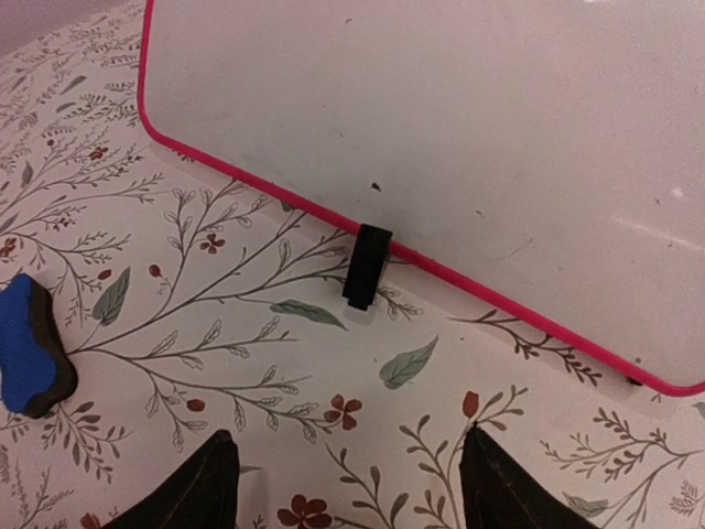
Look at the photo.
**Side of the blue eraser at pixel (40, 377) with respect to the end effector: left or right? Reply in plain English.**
Compared with the jaws, the blue eraser at pixel (40, 377) is off to the left.

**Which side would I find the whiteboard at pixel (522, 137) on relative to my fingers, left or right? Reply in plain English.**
With the gripper as reference, the whiteboard at pixel (522, 137) sits to the right.

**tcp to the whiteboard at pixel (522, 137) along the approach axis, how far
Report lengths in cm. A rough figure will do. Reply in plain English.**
In the gripper's forward direction, the gap from the tips to the whiteboard at pixel (522, 137) measures 7cm.

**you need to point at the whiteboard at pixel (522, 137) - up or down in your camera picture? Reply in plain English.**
Judging by the wrist camera, the tool tip reaches alignment with the whiteboard at pixel (522, 137) by moving up.

